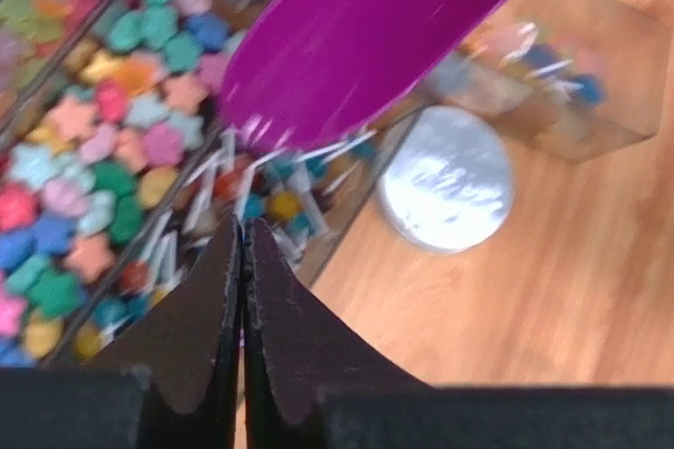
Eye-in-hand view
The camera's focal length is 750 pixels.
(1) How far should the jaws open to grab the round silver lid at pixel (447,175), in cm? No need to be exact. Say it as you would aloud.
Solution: Eight centimetres.
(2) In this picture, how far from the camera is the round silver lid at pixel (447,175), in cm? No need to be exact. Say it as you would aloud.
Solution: Forty-three centimetres.
